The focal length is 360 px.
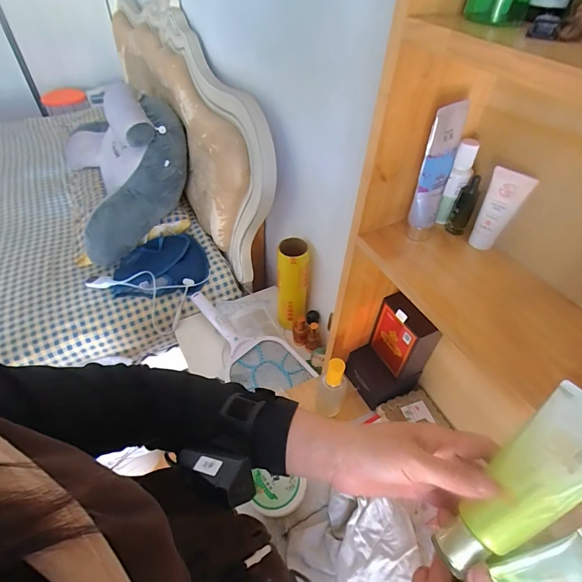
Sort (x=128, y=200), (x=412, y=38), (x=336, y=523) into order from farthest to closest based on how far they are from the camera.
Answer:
(x=128, y=200)
(x=336, y=523)
(x=412, y=38)

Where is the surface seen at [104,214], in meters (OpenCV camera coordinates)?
(-0.576, -0.238, 1.105)

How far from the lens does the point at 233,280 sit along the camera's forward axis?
4.014ft

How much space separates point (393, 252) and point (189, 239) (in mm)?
966

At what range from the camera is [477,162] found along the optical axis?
44.7 cm

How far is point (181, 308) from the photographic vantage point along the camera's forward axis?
45.77 inches

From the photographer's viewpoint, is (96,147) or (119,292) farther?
(96,147)

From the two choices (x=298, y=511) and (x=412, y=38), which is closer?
(x=412, y=38)

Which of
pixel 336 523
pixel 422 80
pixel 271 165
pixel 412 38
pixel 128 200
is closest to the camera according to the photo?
pixel 412 38

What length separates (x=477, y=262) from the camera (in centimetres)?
45.0

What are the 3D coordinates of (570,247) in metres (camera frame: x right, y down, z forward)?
(0.299, -0.047, 0.382)

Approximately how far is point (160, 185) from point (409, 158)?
97.2 cm

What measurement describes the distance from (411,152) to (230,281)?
2.907 feet

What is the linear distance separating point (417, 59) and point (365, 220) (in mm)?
179

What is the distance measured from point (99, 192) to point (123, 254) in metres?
0.369

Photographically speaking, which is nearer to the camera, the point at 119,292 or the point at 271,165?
the point at 271,165

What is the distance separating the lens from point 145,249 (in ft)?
4.131

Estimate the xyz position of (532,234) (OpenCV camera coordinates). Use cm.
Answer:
(28.1, -6.6, 41.5)

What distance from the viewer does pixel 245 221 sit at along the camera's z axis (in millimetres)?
1087

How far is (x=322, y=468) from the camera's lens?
278 mm

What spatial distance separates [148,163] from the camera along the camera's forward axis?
118.6 centimetres

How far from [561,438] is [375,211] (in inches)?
12.04

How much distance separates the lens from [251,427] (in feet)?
0.983
